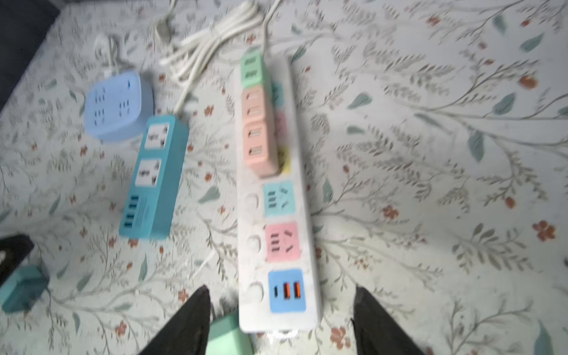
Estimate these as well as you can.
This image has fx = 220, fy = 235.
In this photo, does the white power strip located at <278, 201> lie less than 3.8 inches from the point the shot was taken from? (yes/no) no
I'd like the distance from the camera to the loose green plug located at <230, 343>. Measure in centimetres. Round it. Estimated at 21 centimetres.
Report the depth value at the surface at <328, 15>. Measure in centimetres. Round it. 33 centimetres.
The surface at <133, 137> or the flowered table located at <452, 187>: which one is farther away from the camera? I'd go with the surface at <133, 137>.
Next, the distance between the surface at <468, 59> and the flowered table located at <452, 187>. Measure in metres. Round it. Just about 0.15 metres.
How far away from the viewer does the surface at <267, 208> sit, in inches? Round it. It's about 9 inches away.
